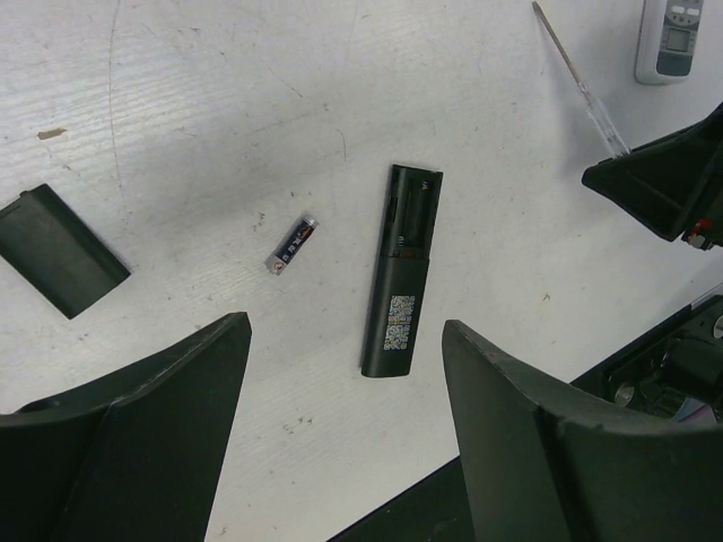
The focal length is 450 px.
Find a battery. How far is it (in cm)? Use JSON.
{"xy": [305, 226], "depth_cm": 27.7}
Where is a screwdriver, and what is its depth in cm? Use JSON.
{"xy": [599, 113], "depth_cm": 36.4}
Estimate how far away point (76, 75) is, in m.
0.218
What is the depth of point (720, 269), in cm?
49.7
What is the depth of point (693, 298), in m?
0.491
